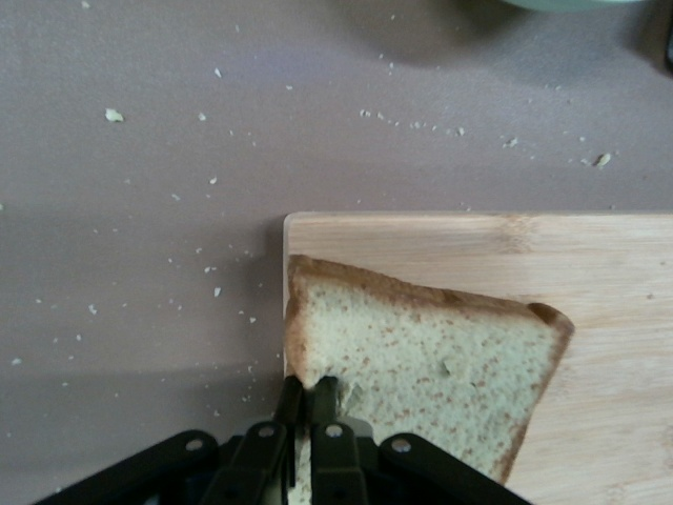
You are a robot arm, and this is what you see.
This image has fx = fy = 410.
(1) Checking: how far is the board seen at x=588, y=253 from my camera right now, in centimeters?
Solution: Close to 18.2 centimeters.
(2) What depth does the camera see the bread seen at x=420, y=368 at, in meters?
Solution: Around 0.154 meters.
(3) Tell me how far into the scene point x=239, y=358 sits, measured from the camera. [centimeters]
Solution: It's roughly 17.3 centimeters from the lens.
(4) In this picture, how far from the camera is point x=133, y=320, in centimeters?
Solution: Roughly 16.1 centimeters from the viewpoint.
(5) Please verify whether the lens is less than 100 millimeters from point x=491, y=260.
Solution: No.
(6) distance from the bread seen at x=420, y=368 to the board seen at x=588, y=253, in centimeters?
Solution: 9.7 centimeters or so.
